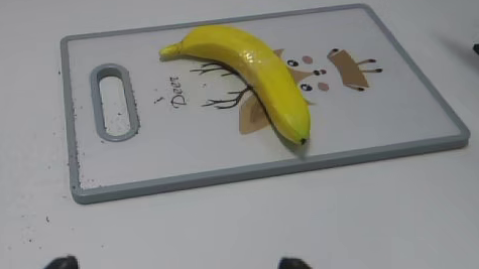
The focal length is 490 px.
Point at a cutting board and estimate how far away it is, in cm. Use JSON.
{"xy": [182, 125], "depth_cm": 46.4}
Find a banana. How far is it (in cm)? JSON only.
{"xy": [231, 46], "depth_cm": 49.0}
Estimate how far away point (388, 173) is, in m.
0.42
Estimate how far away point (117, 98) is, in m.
0.49
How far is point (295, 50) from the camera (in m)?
0.53
